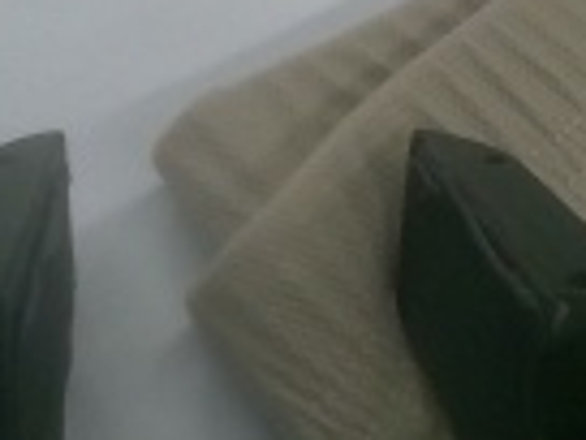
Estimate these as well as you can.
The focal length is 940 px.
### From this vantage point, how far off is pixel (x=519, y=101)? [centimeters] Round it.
From the lens, pixel (x=519, y=101) is about 12 centimeters away.

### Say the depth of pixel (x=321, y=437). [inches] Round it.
In camera coordinates, pixel (x=321, y=437) has a depth of 4 inches.

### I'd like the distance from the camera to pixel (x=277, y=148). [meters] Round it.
Measured from the camera, pixel (x=277, y=148) is 0.10 meters away.

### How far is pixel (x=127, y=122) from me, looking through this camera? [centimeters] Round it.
From where the picture was taken, pixel (x=127, y=122) is about 12 centimeters away.

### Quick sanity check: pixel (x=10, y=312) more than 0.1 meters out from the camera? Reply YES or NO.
NO

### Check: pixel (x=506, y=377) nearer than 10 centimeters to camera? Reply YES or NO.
YES

